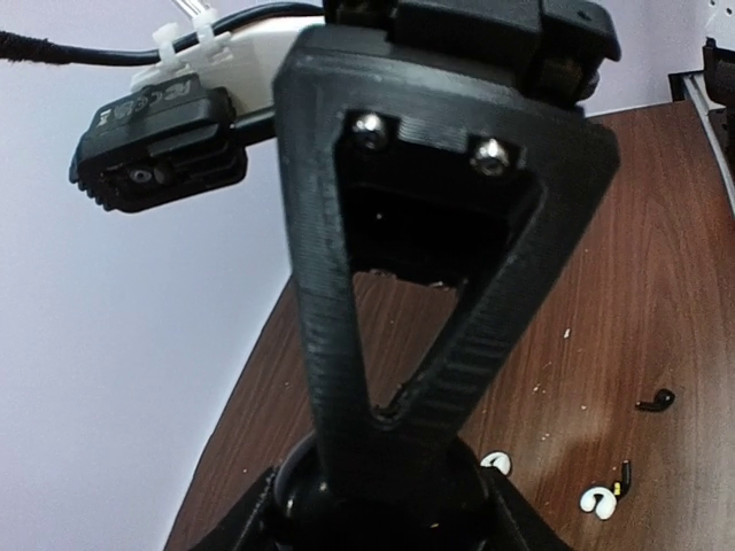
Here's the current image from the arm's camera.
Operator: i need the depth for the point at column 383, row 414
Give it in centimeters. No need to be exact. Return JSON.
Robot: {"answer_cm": 7}
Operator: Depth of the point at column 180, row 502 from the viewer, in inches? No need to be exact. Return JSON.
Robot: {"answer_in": 21}
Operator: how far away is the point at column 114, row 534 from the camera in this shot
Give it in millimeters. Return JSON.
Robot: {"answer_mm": 447}
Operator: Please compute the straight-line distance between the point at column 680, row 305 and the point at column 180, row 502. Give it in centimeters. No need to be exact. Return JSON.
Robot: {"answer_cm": 76}
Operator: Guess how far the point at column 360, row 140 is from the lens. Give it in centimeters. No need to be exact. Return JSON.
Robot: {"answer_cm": 6}
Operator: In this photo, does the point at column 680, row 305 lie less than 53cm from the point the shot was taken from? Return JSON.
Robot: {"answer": true}
